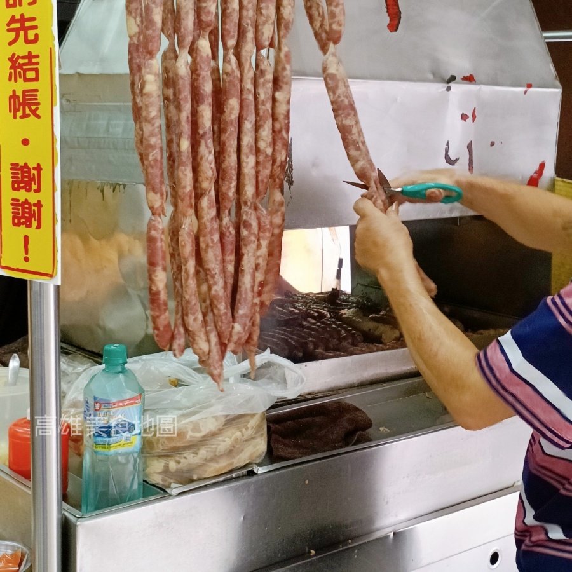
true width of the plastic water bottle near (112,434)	0.07 meters
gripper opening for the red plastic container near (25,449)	0.09 meters
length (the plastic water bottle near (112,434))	0.22 meters
